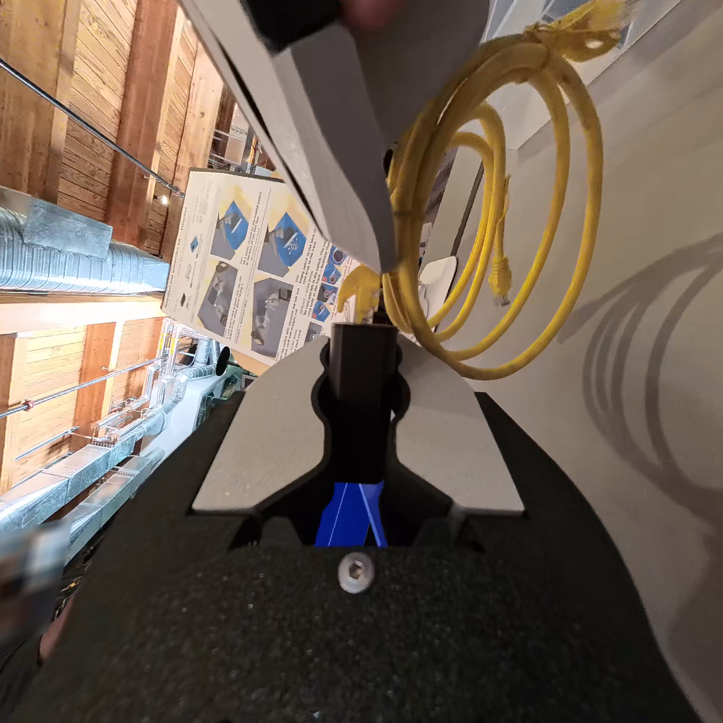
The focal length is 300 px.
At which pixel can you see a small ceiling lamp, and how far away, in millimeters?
(163, 199), 4042 millimeters

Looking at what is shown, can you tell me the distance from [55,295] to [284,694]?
3.700 m

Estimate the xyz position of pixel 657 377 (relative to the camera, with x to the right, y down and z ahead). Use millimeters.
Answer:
(155, 8, 159)

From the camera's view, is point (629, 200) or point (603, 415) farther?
point (629, 200)

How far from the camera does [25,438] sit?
10.444ft

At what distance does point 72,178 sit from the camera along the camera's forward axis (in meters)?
2.945

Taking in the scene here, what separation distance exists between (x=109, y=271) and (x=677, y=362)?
337.2 cm

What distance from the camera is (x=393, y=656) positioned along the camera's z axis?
0.134ft

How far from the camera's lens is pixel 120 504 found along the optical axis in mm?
4175

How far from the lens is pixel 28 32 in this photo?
2107mm

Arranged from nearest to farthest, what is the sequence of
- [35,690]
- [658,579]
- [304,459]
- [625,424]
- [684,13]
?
[35,690]
[304,459]
[658,579]
[625,424]
[684,13]

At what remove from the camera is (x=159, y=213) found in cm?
443.8

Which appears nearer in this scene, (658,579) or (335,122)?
(335,122)

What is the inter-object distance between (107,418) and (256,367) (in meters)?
4.569

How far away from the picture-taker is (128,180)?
3419 mm

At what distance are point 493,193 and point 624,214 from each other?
0.414 ft

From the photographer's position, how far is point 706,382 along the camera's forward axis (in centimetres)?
13.9

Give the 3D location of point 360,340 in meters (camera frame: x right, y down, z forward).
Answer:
(0.000, -0.006, 0.091)
